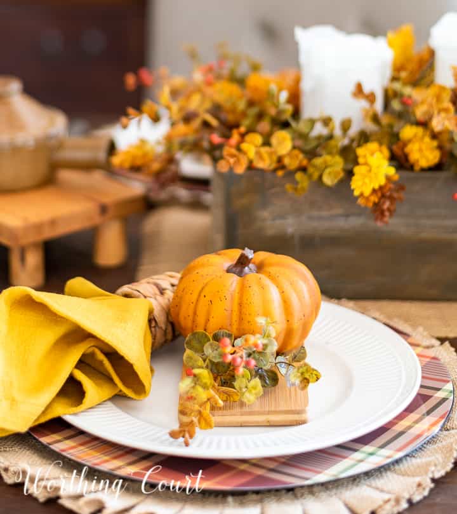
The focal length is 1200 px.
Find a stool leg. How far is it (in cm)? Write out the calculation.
Pixel: (110, 244)
Edges: (106, 267), (115, 219)
Span in the image = √((115 - 106)² + (267 - 219)²) = 49 px
True span ≈ 4.8 cm
Depth = focal length · true span / span in the image = 1200 · 4.8 / 49 = 117.6 cm
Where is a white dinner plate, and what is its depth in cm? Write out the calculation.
Pixel: (334, 401)
Edges: (72, 424), (420, 368)
Span in the image = √((420 - 72)² + (424 - 368)²) = 352 px
True span ≈ 24.8 cm
Depth = focal length · true span / span in the image = 1200 · 24.8 / 352 = 84.5 cm
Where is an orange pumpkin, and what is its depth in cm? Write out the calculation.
Pixel: (247, 295)
Edges: (175, 291), (320, 300)
Span in the image = √((320 - 175)² + (300 - 291)²) = 145 px
True span ≈ 10.6 cm
Depth = focal length · true span / span in the image = 1200 · 10.6 / 145 = 87.7 cm
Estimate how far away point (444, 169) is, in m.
1.05
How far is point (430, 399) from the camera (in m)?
0.85
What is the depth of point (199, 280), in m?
0.89
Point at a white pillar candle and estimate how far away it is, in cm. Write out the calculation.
Pixel: (341, 72)
Edges: (331, 26), (351, 130)
Span in the image = √((351 - 331)² + (130 - 26)²) = 106 px
True span ≈ 9.3 cm
Depth = focal length · true span / span in the image = 1200 · 9.3 / 106 = 105.3 cm
